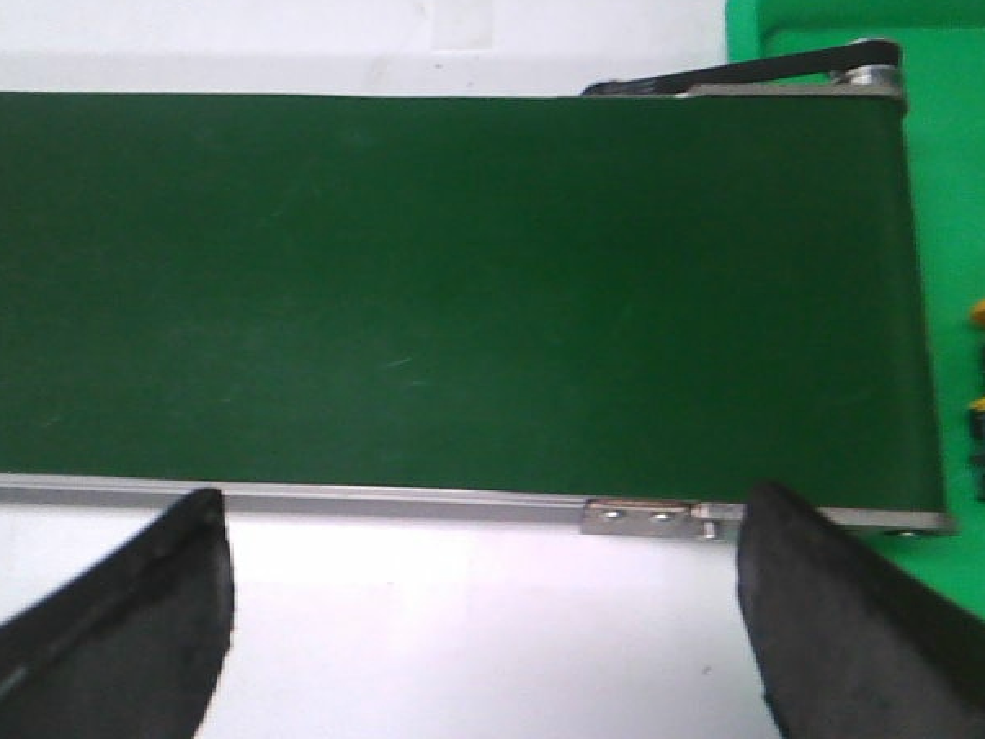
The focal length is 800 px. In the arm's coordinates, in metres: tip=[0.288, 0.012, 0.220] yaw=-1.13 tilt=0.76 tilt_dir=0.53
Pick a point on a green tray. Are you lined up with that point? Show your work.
Green tray: pixel (946, 7)
Where the gripper would land if it went straight down: (554, 620)
Gap right in the image ≈ 0.198 m
Gap up in the image ≈ 0.264 m
Image right, in the arm's axes = (cos(yaw), sin(yaw)) = (cos(-1.13), sin(-1.13)) = (0.427, -0.904)
Image up, in the arm's axes = (-sin(yaw), cos(yaw)) = (0.904, 0.427)
Move = gap right × image right + gap up × image up = 0.198 × (0.427, -0.904) + 0.264 × (0.904, 0.427) = (0.323, -0.066) m
Target = tip + move = (0.288, 0.012) + (0.323, -0.066) = (0.611, -0.054) m
Distance to move = √(0.323² + (-0.066)²) = 0.330 m
Lined up (within 0.02 m)? 0.330 ≥ 0.02, so no
